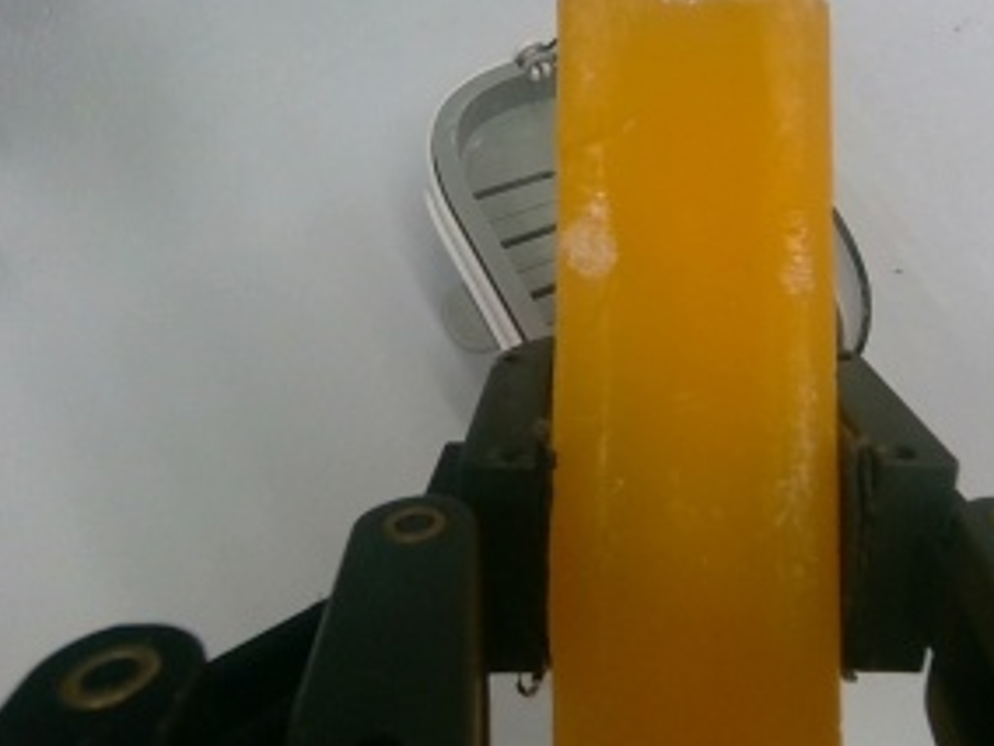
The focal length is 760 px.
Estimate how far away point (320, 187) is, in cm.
25.2
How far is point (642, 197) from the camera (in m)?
0.08
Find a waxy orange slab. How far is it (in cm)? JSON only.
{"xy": [691, 373], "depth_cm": 8.1}
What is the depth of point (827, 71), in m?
0.09
